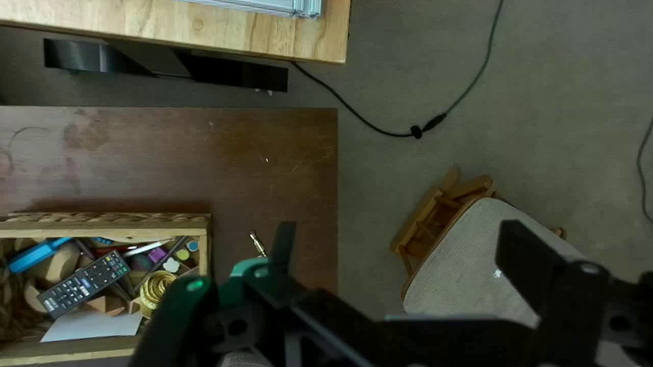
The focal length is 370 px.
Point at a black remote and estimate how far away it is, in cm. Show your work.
Pixel: (84, 283)
Opposite edges: (75, 271), (92, 297)
Apparent size = sqrt((92 - 75)^2 + (297 - 271)^2) = 31 px
Physical size: about 5.1 cm
Distance from the camera = focal length * physical size / apparent size = 370 * 5.1 / 31 = 60.9 cm
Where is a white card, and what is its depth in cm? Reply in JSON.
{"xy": [94, 326], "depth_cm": 61.4}
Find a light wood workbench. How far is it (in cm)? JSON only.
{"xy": [229, 31], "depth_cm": 45.0}
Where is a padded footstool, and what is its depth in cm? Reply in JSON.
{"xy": [459, 259], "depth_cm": 102.9}
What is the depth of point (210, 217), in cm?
65.5
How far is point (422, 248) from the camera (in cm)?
130.6
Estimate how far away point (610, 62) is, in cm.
148.4
